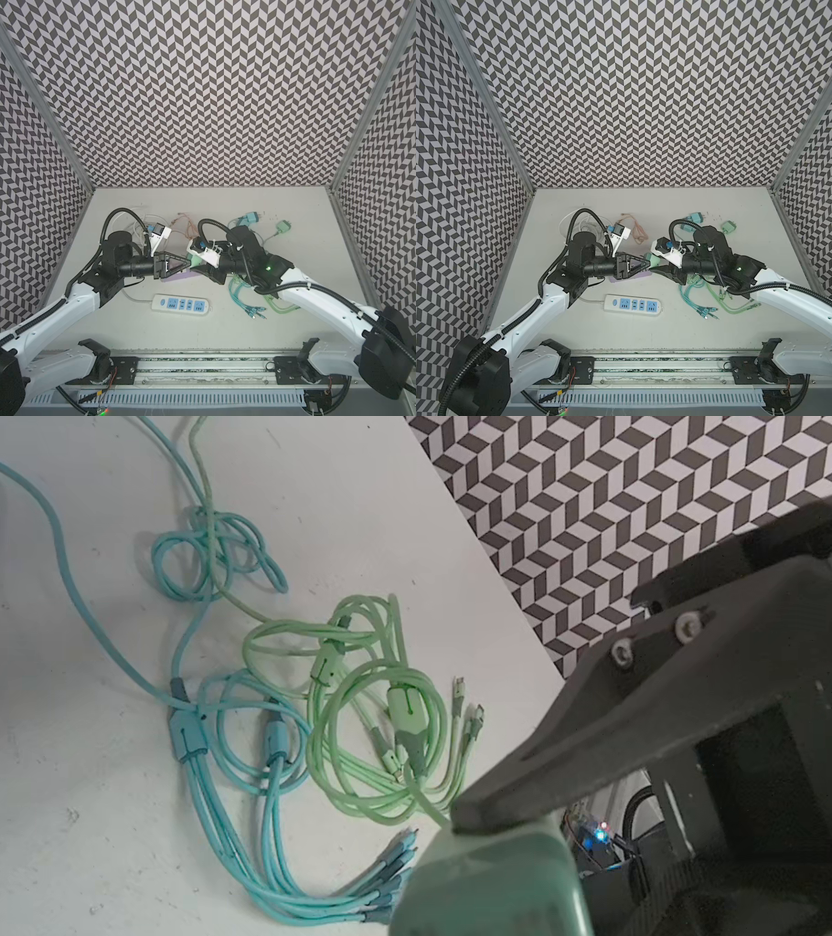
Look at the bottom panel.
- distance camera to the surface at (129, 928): 282 mm.
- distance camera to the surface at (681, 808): 155 mm.
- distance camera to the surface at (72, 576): 329 mm.
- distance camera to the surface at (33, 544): 325 mm.
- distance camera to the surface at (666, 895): 143 mm.
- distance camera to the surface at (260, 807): 351 mm.
